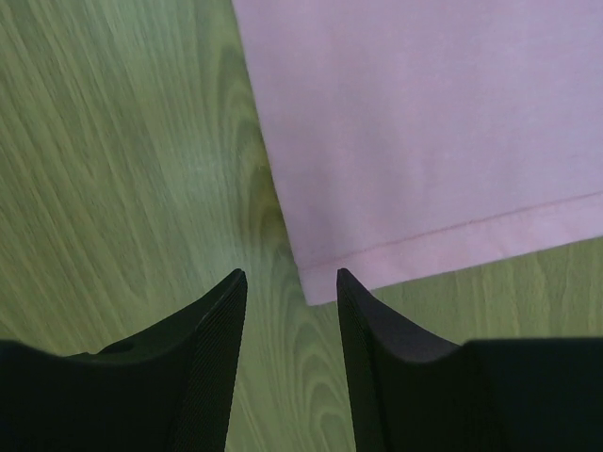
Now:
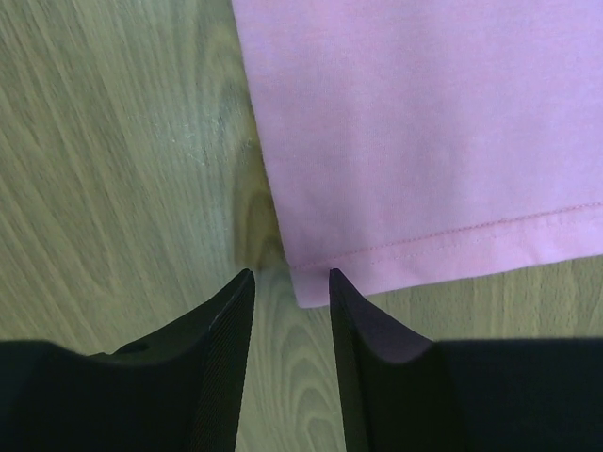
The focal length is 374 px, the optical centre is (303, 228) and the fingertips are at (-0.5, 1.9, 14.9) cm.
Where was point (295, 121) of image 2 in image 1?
[296, 149]
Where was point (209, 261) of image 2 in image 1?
[229, 268]
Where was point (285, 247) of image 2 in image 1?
[294, 252]
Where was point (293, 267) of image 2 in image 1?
[301, 269]
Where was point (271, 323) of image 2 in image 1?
[284, 322]
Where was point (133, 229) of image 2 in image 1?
[166, 243]
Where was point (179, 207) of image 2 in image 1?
[204, 223]
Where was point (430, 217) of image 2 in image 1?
[411, 222]
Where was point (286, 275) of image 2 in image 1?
[296, 277]
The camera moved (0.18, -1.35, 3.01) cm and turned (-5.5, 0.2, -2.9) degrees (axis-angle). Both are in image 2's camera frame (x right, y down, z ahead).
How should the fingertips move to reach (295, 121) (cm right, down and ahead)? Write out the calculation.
Match in image 1: (296, 149)
Lens distortion: small
Corrected for the turn = (296, 149) rotated by (5.5, -0.2, 2.9) degrees = (300, 110)
Shift in y = 110 − 121 = -11 px
Pixels from centre = 110 − 228 = -118 px
Depth = (focal length × move down − pixels from centre × move ahead) ÷ shift = (374 × (-1.35) − (-118) × 3.01) ÷ (-11) = (-504.9 − (-355.18)) ÷ (-11) = -149.72 ÷ (-11) = 13.6 cm
Right of the camera = (x − centre x) × depth ÷ focal length = (295 − 303) × 13.6 ÷ 374 = -0.3 cm
Down from the camera = (y − centre y) × depth ÷ focal length = (121 − 228) × 13.6 ÷ 374 = -3.9 cm
From the fingertips = (right, down, depth) − fingertips = (-0.3, -3.9, 13.6) − (-0.5, 1.9, 14.9) = (0.2, -5.8, -1.3) cm
Is that point where the fingertips would close? no
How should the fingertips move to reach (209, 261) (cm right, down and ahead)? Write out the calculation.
Match in image 1: (229, 268)
Lens distortion: small
Corrected for the turn = (229, 268) rotated by (5.5, -0.2, 2.9) degrees = (227, 228)
Shift in y = 228 − 261 = -33 px
Pixels from centre = 228 − 228 = 0 px
Depth = (focal length × move down − pixels from centre × move ahead) ÷ shift = (374 × (-1.35) − 0 × 3.01) ÷ (-33) = (-504.9 − 0) ÷ (-33) = -504.9 ÷ (-33) = 15.3 cm
Right of the camera = (x − centre x) × depth ÷ focal length = (209 − 303) × 15.3 ÷ 374 = -3.8 cm
Down from the camera = (y − centre y) × depth ÷ focal length = (261 − 228) × 15.3 ÷ 374 = 1.4 cm
From the fingertips = (right, down, depth) − fingertips = (-3.8, 1.4, 15.3) − (-0.5, 1.9, 14.9) = (-3.3, -0.5, 0.4) cm
Is that point where the fingertips would close? maybe
